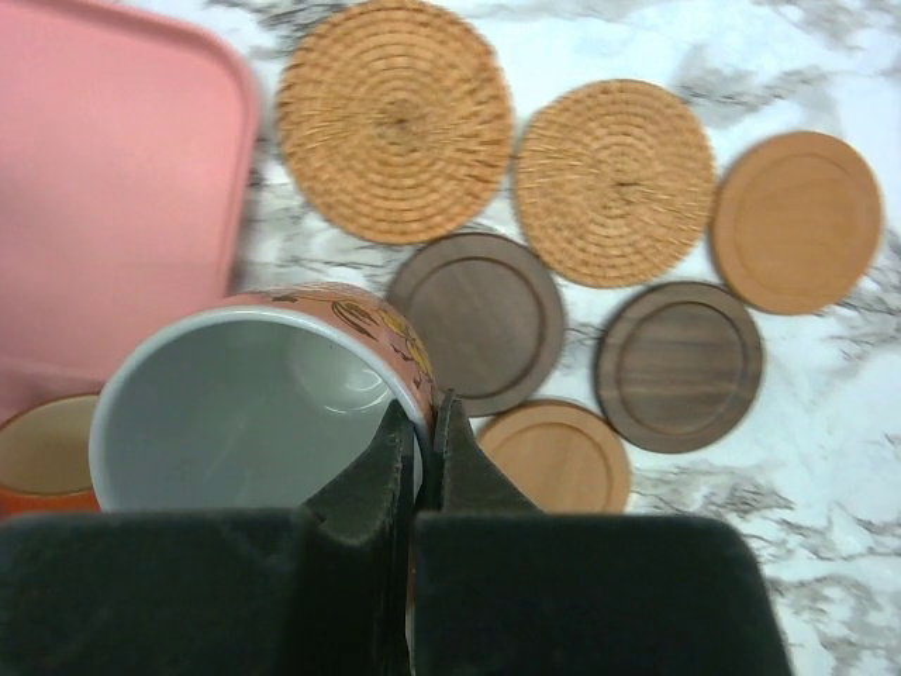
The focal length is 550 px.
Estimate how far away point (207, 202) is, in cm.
25.0
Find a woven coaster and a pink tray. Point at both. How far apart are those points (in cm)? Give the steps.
Woven coaster: pixel (396, 111), depth ≈ 25.0 cm
Pink tray: pixel (130, 111), depth ≈ 24.2 cm
Gap across the image ≈ 11.7 cm
Depth gap = 25.0 − 24.2 = 0.8 cm
Straight-line distance = √(gap across the image² + depth gap²) = √(11.7² + 0.8²) = 11.7 cm
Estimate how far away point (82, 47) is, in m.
0.236
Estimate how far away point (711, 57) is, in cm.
26.3
